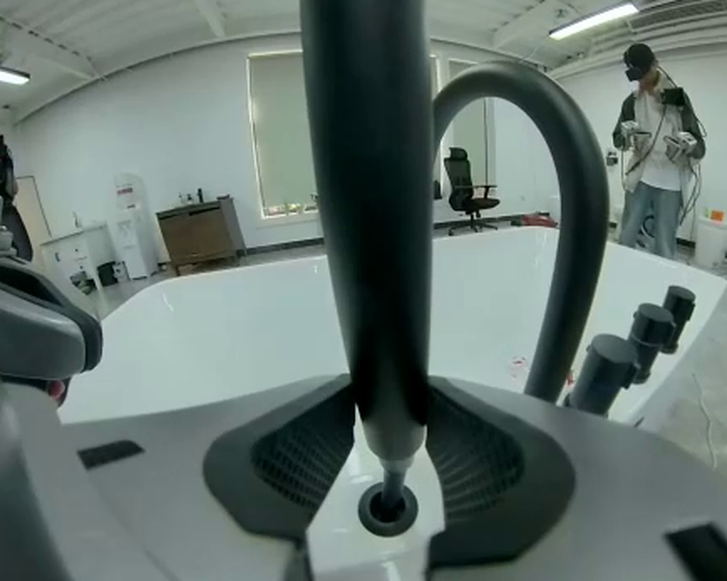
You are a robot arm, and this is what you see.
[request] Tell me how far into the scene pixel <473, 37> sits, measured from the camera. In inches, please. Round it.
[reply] It's about 89 in away.
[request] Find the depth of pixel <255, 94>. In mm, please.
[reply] Pixel <255, 94> sits about 2495 mm away.
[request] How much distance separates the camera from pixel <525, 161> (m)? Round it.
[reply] It's 3.35 m away.
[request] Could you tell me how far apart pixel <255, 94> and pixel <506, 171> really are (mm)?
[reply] Roughly 3881 mm.
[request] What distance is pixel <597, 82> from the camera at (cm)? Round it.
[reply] The camera is 205 cm from pixel <597, 82>.
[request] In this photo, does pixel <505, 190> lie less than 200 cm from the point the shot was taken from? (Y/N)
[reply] N
